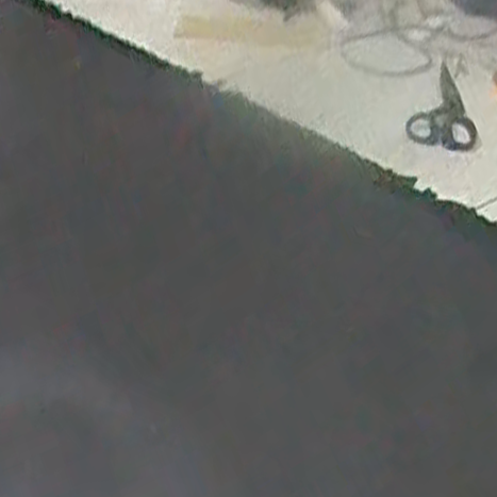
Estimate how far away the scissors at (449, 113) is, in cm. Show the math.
Edges: (443, 62), (443, 147)
True size across the view ≈ 10.6 cm
Apparent size = 147 − 62 = 85 px
Focal length ≈ 840 px
Depth = focal length × true size / apparent size = 840 × 10.6 / 85 = 104.8 cm
